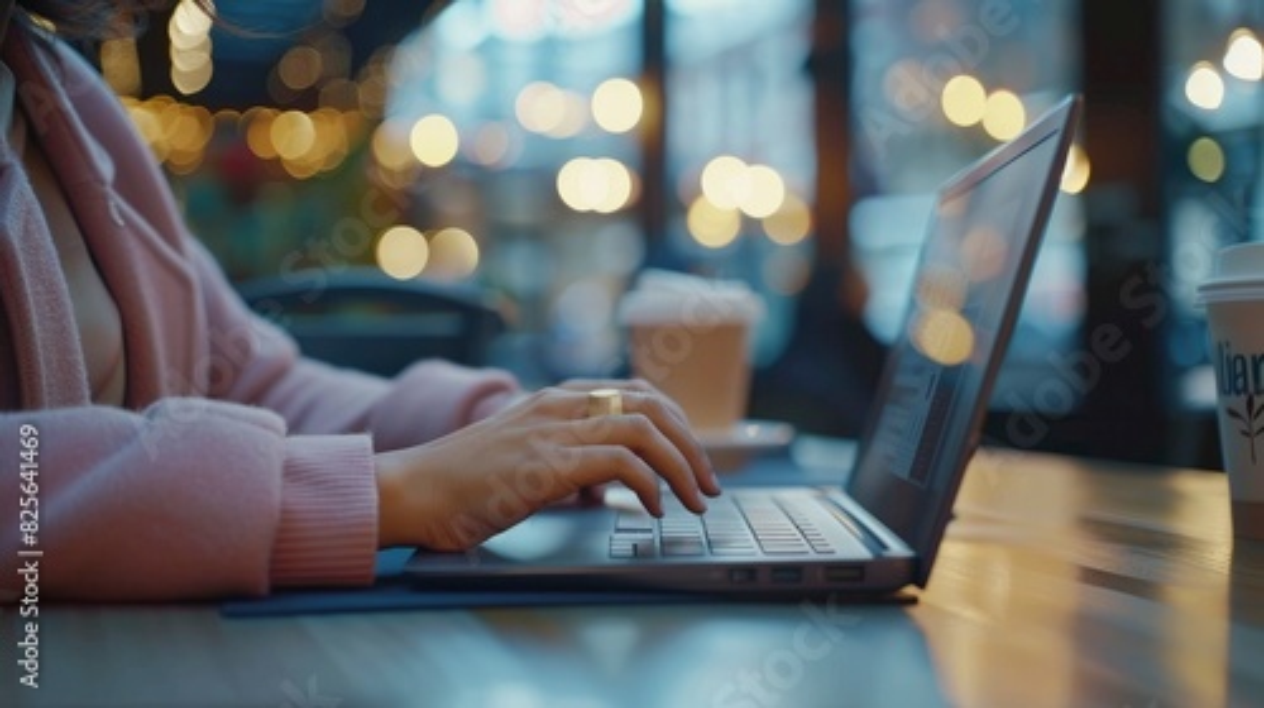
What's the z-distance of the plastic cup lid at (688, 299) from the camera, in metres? 1.358 m
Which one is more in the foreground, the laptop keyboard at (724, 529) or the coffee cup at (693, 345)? the laptop keyboard
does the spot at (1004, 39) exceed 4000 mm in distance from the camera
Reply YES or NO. NO
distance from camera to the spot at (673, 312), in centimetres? 135.4 cm
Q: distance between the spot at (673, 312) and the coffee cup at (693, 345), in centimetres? 2.7 cm
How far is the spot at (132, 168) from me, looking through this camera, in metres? 1.219 m
